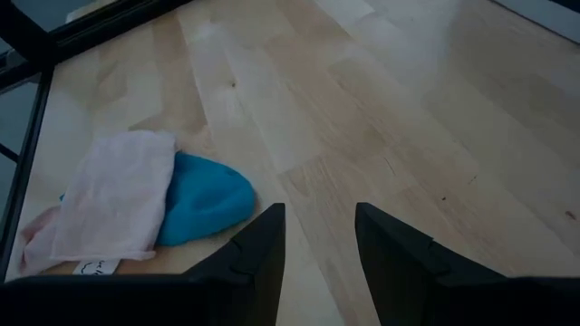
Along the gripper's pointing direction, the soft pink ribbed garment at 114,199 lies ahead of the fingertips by 4.5 in.
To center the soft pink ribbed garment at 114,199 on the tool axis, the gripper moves 6.0 in left and 2.1 in down.
